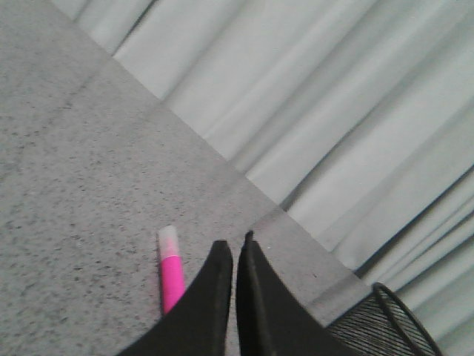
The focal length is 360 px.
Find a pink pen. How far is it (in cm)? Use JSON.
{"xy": [170, 265], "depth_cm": 28.0}
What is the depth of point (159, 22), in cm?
55.8
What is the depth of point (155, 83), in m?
0.600
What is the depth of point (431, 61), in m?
0.637
